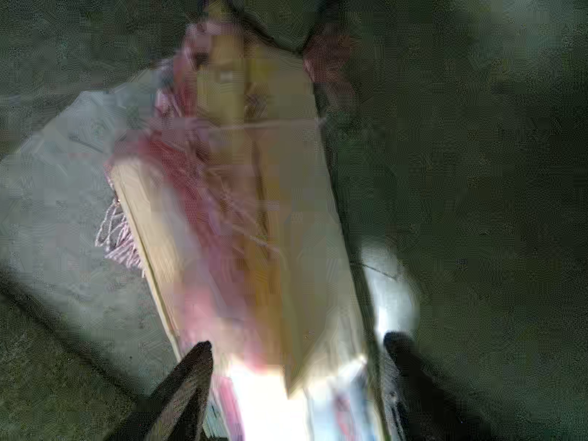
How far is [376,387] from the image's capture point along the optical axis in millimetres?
101

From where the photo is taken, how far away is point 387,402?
3.54 inches

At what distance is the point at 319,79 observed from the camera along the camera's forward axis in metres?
0.095

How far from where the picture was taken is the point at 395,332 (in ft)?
0.299

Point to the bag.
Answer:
(303, 221)

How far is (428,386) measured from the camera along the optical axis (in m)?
0.071

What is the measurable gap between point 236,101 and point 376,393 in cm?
12.0

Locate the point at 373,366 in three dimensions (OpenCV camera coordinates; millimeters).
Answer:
(32, 55, 101)

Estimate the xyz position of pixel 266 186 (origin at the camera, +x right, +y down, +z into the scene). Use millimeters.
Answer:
(-10, -12, 94)

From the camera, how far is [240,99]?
89 millimetres

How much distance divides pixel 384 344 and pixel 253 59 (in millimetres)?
111

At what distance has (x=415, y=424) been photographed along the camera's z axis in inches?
2.80

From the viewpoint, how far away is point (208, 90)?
0.298 ft
